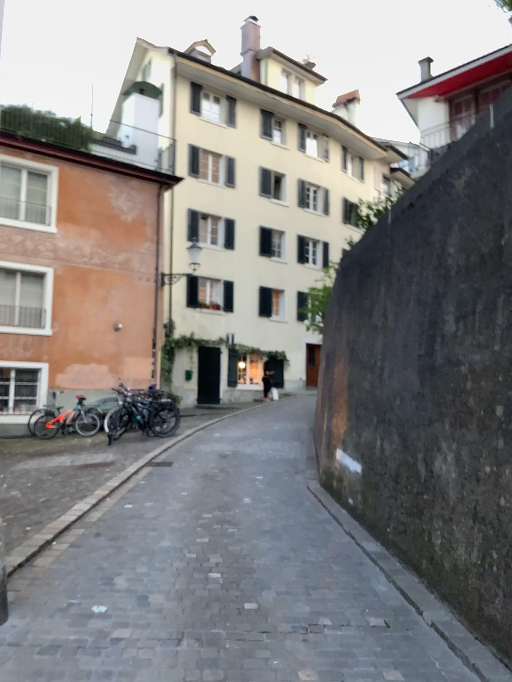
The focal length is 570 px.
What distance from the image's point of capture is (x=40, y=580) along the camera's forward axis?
358 centimetres

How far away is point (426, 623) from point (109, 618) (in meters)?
1.74

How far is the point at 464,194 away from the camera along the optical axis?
374cm

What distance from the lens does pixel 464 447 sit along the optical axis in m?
3.40

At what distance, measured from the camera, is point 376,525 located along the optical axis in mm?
4625

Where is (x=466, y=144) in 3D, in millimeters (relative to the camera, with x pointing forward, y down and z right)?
(3771, -1248, 1391)

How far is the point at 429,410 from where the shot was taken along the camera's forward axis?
12.9ft

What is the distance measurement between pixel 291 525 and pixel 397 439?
1.26 m

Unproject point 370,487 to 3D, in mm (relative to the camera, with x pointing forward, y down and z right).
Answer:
(4879, 1310, 984)

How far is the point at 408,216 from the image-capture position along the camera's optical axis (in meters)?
4.78

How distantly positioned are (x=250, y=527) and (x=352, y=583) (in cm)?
130

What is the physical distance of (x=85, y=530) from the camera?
4695mm

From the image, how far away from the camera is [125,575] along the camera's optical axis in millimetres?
3703

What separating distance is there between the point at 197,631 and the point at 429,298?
2.65 metres

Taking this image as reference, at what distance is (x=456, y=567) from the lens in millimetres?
3254

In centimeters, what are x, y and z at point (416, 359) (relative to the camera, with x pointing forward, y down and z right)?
(425, 19, 119)
